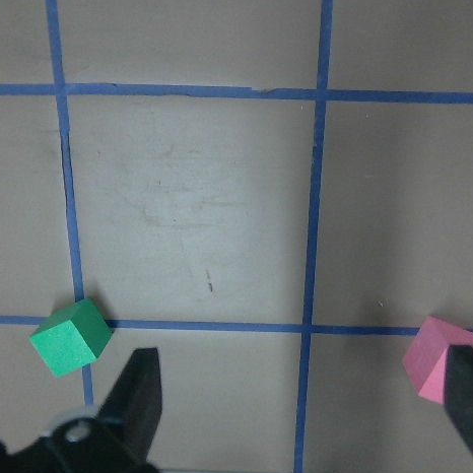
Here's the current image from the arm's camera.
Passing an item from the spot of the green cube at pixel <71, 338> to the spot of the pink cube at pixel <425, 358>, which image direction does it move: right or left?
Answer: right
Suppose a fan blew on the pink cube at pixel <425, 358> from the side that faces the centre of the picture. Which way would it get pushed, right or left?
Answer: right
